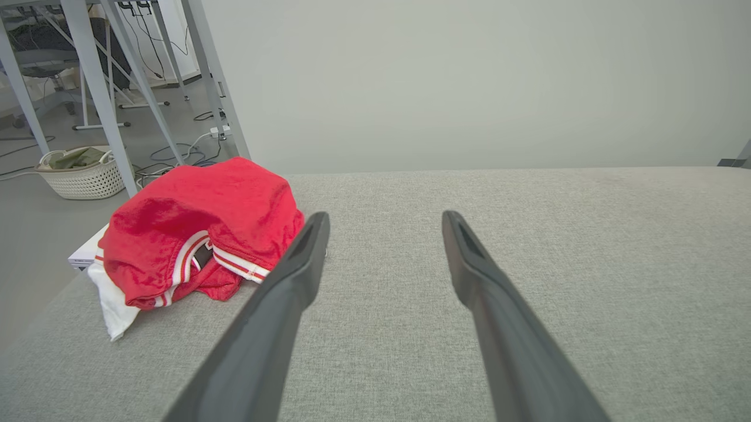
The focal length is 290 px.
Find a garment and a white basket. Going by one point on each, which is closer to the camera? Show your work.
Garment: at (199, 228), depth ≈ 27.6 cm
White basket: at (79, 172), depth ≈ 100.5 cm
Comparison: 27.6 < 100.5
Closer to the camera: garment
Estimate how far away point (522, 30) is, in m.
0.505
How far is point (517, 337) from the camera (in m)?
0.060
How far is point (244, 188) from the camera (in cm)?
29.5
